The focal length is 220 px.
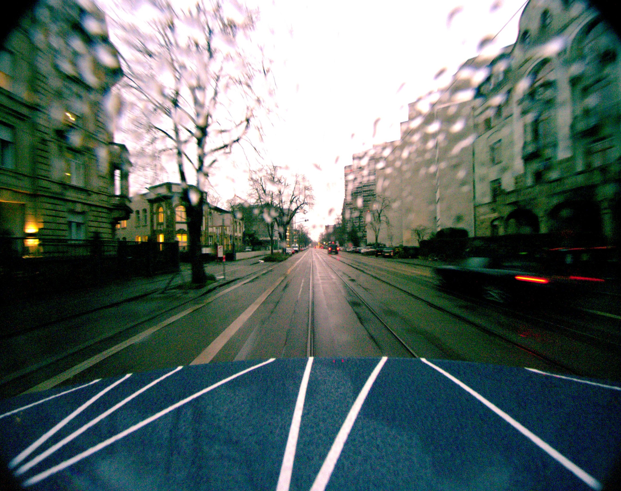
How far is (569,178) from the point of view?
1258 centimetres

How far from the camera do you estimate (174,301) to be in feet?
24.5

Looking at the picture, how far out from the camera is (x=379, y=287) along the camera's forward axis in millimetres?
8471

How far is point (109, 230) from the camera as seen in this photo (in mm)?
16140

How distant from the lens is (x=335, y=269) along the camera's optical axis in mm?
15599

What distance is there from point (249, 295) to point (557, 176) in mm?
21065

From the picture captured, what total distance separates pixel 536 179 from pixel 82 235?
32.5m

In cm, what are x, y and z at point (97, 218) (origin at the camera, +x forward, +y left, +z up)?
(1510, 1481, 201)

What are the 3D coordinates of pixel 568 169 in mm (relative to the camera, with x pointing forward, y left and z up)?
(13985, -16446, 4996)

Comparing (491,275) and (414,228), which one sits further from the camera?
(414,228)

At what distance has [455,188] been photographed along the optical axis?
28.4 metres

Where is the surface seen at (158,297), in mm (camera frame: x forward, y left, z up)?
(8039, 5649, -1819)

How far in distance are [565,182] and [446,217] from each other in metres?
14.8

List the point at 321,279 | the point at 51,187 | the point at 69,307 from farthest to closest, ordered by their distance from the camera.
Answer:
the point at 51,187, the point at 321,279, the point at 69,307

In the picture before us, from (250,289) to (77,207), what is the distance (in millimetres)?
13620

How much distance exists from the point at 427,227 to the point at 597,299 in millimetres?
35252

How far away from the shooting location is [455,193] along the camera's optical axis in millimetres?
28348

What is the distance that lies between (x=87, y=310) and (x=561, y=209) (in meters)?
24.7

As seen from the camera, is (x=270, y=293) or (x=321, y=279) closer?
(x=270, y=293)

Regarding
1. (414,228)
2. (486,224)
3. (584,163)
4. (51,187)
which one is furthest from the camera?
(414,228)

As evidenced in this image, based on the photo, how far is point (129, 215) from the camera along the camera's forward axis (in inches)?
708

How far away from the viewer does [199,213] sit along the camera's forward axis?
8.78 metres

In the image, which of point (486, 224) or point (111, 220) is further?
point (486, 224)
